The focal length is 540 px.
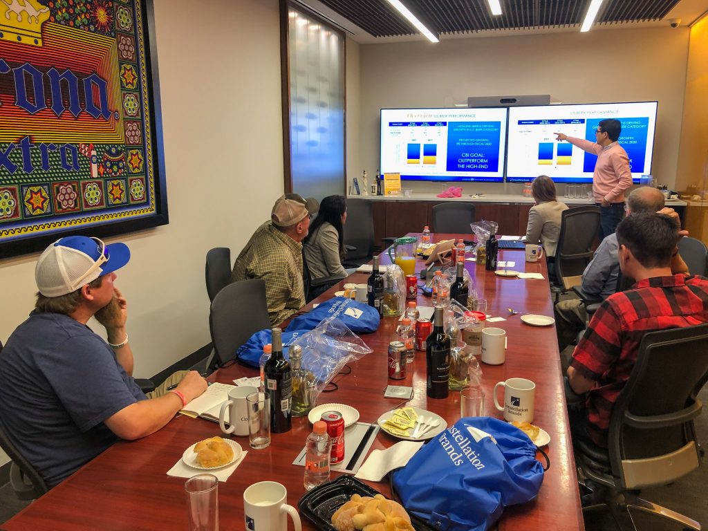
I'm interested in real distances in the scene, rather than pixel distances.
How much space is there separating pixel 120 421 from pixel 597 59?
702cm

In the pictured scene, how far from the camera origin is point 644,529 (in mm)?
2266

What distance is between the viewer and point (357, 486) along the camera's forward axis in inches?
48.2

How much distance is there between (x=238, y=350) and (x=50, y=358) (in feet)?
2.44

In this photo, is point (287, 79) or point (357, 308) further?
point (287, 79)

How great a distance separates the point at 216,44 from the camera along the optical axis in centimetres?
420

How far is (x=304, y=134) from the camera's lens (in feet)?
18.8

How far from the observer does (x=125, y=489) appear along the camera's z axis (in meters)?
1.29

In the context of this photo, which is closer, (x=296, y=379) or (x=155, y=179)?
(x=296, y=379)

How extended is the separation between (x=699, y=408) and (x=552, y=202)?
10.2 feet

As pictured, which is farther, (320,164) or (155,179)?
(320,164)

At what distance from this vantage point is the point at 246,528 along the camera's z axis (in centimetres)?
111

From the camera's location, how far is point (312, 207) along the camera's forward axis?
366 cm

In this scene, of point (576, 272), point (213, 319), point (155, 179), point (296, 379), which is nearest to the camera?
point (296, 379)

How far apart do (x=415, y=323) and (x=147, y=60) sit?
8.00 ft

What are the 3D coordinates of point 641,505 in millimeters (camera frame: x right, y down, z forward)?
(1126, 939, 2117)

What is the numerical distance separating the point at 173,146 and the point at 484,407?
9.66ft

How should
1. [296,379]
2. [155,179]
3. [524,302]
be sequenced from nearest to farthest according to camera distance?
[296,379] < [524,302] < [155,179]

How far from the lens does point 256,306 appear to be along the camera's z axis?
2600mm

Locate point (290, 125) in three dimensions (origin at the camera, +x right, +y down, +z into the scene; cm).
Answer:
(-63, -138, 533)

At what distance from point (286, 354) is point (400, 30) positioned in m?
5.75

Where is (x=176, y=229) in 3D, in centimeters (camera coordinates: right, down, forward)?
(-126, -25, 383)

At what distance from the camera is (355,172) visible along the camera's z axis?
7.66 m
